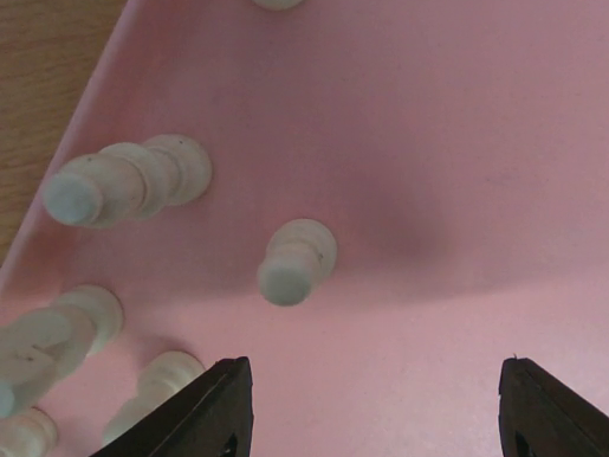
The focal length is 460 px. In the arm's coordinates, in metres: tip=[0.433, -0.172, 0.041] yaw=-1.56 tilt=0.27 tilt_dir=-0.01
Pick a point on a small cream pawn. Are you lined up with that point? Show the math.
Small cream pawn: at (172, 369)
Spot straight below the gripper: (377, 340)
Offset right in the image ≈ -0.052 m
Offset up in the image ≈ -0.005 m
Image right, in the arm's axes = (cos(yaw), sin(yaw)) = (cos(-1.56), sin(-1.56)) = (0.011, -1.000)
Image up, in the arm's axes = (-sin(yaw), cos(yaw)) = (1.000, 0.011)
Move = offset right · image right + offset up · image up = -0.052 · (0.011, -1.000) + (-0.005) · (1.000, 0.011) = (-0.006, 0.052) m
New position = tip + move = (0.433, -0.172) + (-0.006, 0.052) = (0.427, -0.120) m
Distance to move = √((-0.006)² + 0.052²) = 0.052 m
Lined up (within 0.02 m)? 0.052 ≥ 0.02, so no
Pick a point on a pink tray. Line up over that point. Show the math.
Pink tray: at (513, 117)
Spot straight below the gripper: (377, 340)
Offset right in the image ≈ 0.032 m
Offset up in the image ≈ 0.056 m
Image right, in the arm's axes = (cos(yaw), sin(yaw)) = (cos(-1.56), sin(-1.56)) = (0.011, -1.000)
Image up, in the arm's axes = (-sin(yaw), cos(yaw)) = (1.000, 0.011)
Move = offset right · image right + offset up · image up = 0.032 · (0.011, -1.000) + 0.056 · (1.000, 0.011) = (0.056, -0.031) m
New position = tip + move = (0.433, -0.172) + (0.056, -0.031) = (0.489, -0.203) m
Distance to move = √(0.056² + (-0.031)²) = 0.064 m
Already lined up (within 0.02 m)? 0.064 ≥ 0.02, so no
